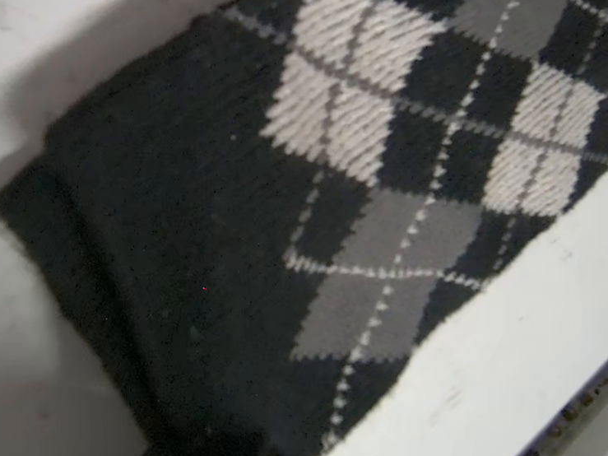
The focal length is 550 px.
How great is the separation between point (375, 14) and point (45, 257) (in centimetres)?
7.0

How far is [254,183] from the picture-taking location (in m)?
0.093

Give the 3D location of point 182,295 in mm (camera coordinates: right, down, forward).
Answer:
(-20, 10, 89)

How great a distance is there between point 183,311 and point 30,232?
2.7cm

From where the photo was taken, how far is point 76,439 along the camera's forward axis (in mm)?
92

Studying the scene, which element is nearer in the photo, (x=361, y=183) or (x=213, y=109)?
(x=213, y=109)

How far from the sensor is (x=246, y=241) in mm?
94

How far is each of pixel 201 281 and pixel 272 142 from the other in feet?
0.080

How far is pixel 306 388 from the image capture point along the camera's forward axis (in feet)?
0.363

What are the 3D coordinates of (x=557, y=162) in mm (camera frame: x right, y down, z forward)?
(60, -16, 148)

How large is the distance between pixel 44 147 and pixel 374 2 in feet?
0.207

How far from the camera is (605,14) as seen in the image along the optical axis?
0.148 m

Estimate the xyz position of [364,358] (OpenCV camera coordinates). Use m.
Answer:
(0.011, 0.024, 0.119)

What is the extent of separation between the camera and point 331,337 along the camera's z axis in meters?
0.112

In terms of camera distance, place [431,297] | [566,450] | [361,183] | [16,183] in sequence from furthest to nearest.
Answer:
1. [566,450]
2. [431,297]
3. [361,183]
4. [16,183]

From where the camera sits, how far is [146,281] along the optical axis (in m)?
0.085

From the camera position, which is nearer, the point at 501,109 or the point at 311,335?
the point at 311,335

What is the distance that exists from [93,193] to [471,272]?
9.0 cm

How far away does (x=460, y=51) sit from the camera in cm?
11.8

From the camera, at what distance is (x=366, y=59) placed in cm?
10.2

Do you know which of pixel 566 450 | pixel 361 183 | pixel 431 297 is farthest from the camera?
pixel 566 450

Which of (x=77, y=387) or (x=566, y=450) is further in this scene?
(x=566, y=450)
